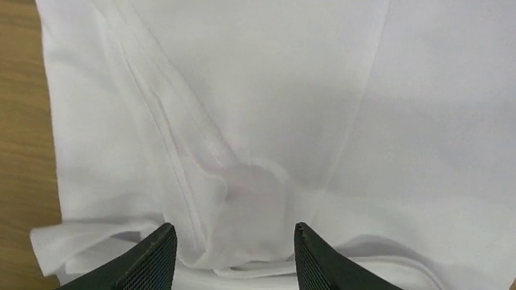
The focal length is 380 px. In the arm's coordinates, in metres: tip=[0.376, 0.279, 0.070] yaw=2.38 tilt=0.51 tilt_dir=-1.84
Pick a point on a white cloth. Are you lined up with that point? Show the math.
White cloth: pixel (358, 93)
Where the gripper would land: (263, 176)
Offset right in the image ≈ 0.043 m
Offset up in the image ≈ 0.045 m
Image right, in the arm's axes = (cos(yaw), sin(yaw)) = (cos(2.38), sin(2.38)) = (-0.724, 0.690)
Image up, in the arm's axes = (-sin(yaw), cos(yaw)) = (-0.690, -0.724)
Move = offset right * image right + offset up * image up = 0.043 * (-0.724, 0.690) + 0.045 * (-0.690, -0.724) = (-0.062, -0.003) m
Target = tip + move = (0.376, 0.279) + (-0.062, -0.003) = (0.314, 0.276) m
Length of the move = sqrt((-0.062)^2 + (-0.003)^2) = 0.062 m
Lined up (within 0.02 m)? 0.062 >= 0.02, so no
